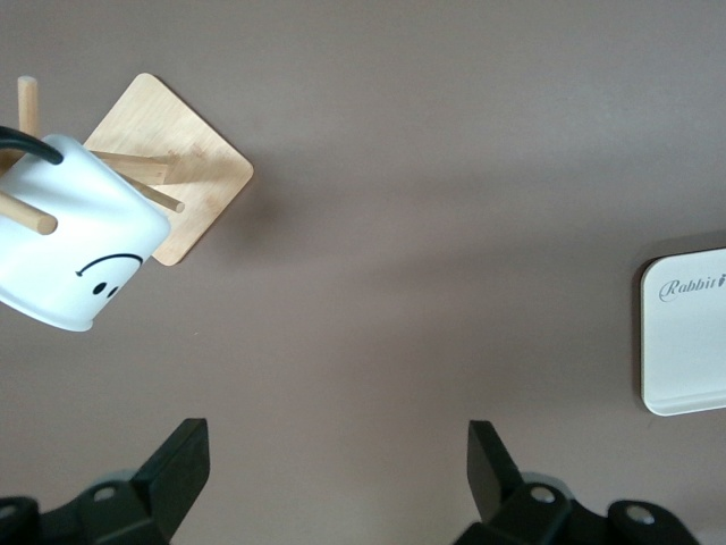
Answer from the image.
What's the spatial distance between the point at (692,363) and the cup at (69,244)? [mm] roughly 705 millimetres
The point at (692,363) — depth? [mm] roughly 585 millimetres
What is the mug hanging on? The mug is hanging on a wooden rack with pegs.
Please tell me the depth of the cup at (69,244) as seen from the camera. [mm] roughly 233 millimetres
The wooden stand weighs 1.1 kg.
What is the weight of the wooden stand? 1.1 kg
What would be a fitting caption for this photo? A robot gripper faces a smiley mug on a wooden stand and a white tray on a plain surface.
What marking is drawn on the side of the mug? A simple black smiley face
